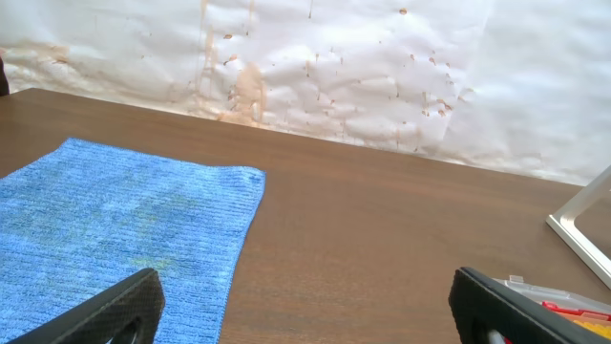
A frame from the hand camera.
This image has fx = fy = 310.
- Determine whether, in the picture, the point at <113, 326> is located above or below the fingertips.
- below
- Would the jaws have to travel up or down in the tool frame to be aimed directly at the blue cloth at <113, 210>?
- down
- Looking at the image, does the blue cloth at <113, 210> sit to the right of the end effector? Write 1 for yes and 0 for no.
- 0
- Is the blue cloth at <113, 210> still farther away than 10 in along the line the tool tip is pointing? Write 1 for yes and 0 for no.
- 0
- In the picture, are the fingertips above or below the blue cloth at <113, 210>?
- below
